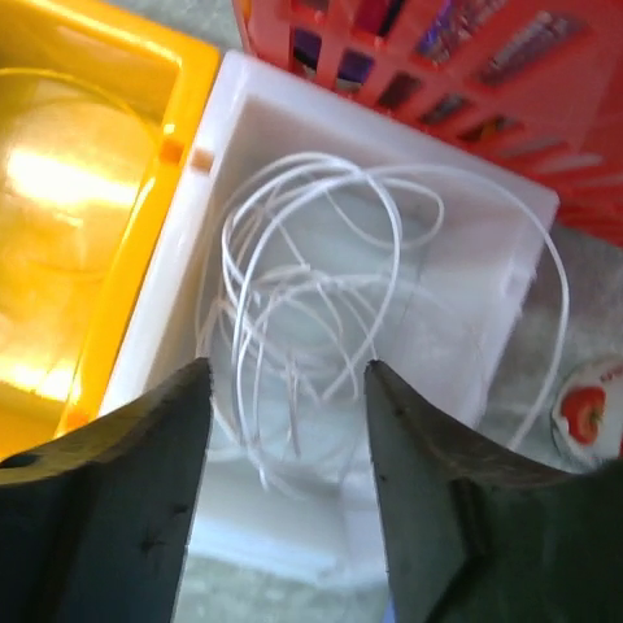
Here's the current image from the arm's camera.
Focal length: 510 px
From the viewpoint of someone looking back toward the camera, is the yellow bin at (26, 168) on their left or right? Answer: Right.
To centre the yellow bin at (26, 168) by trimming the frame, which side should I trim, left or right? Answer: Right.
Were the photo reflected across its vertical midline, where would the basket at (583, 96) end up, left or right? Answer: Left.
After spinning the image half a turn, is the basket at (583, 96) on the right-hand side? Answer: No.
